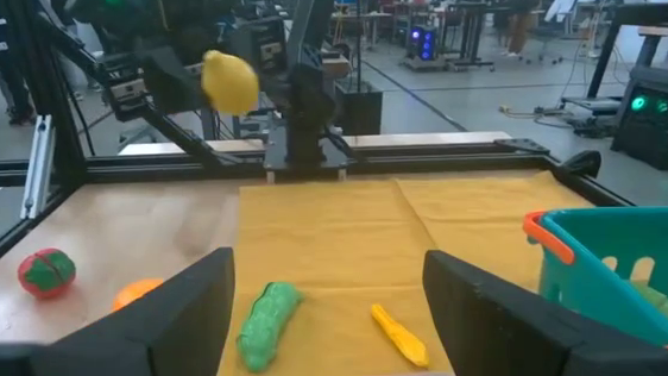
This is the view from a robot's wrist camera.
Determine if the yellow cloth at (336, 238) is positioned left of the end effector.
[A] Yes [B] No
Answer:
B
How far is the teal basket at (598, 236) from the end effector fingertips?
[A] 29 cm [B] 43 cm [C] 20 cm
Answer:
A
How far forward along the gripper's axis does the yellow cloth at (336, 238) sit relative to the gripper's fingertips?
[A] 29 cm [B] 17 cm
Answer:
A
